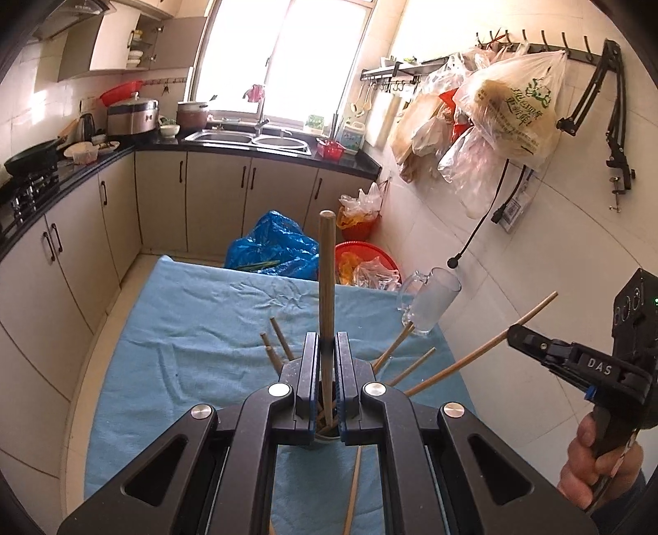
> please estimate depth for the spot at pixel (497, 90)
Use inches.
Roughly 13.4 inches.
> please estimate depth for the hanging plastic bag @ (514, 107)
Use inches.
Roughly 13.0 inches.
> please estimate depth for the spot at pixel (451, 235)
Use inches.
Roughly 30.4 inches.
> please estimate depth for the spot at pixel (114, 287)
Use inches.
Roughly 41.7 inches.
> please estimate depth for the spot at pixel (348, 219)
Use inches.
Roughly 49.0 inches.
